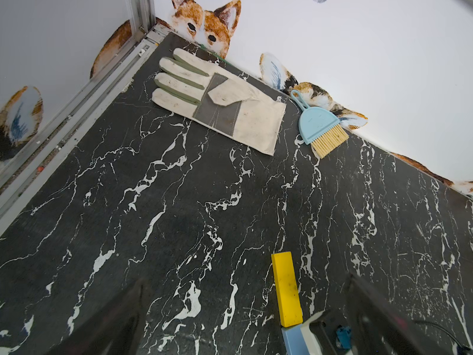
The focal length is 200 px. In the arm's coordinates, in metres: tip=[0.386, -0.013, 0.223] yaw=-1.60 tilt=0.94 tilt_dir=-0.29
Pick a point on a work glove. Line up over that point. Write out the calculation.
Work glove: pixel (220, 100)
Where the gripper would land: (199, 275)
Offset right in the picture ≈ 0.012 m
Offset up in the picture ≈ 0.284 m
Picture right, in the arm's axes = (cos(yaw), sin(yaw)) = (cos(-1.60), sin(-1.60)) = (-0.029, -1.000)
Picture up, in the arm's axes = (-sin(yaw), cos(yaw)) = (1.000, -0.029)
Move = offset right × picture right + offset up × picture up = 0.012 × (-0.029, -1.000) + 0.284 × (1.000, -0.029) = (0.284, -0.020) m
Goal = tip + move = (0.386, -0.013) + (0.284, -0.020) = (0.670, -0.033) m
Length of the move = √(0.284² + (-0.020)²) = 0.285 m
Lined up before moving (within 0.02 m)? 0.285 ≥ 0.02, so no
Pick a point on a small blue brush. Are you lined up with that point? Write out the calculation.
Small blue brush: pixel (320, 125)
Where the gripper would land: (199, 275)
Offset right in the picture ≈ 0.237 m
Offset up in the picture ≈ 0.278 m
Picture right, in the arm's axes = (cos(yaw), sin(yaw)) = (cos(-1.60), sin(-1.60)) = (-0.029, -1.000)
Picture up, in the arm's axes = (-sin(yaw), cos(yaw)) = (1.000, -0.029)
Move = offset right × picture right + offset up × picture up = 0.237 × (-0.029, -1.000) + 0.278 × (1.000, -0.029) = (0.271, -0.245) m
Goal = tip + move = (0.386, -0.013) + (0.271, -0.245) = (0.657, -0.258) m
Length of the move = √(0.271² + (-0.245)²) = 0.365 m
Lined up (within 0.02 m)? 0.365 ≥ 0.02, so no
